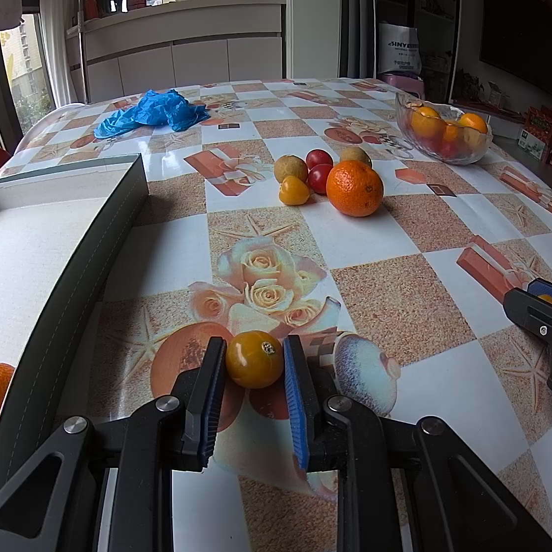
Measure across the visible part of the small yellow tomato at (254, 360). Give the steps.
True size ~ 2.3 cm
Opposite edges: (253, 330), (256, 389)
Size in pixels = sqrt((256 - 253)**2 + (389 - 330)**2) = 59 px
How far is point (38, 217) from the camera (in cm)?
21.4
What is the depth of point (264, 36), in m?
1.25
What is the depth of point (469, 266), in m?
0.16
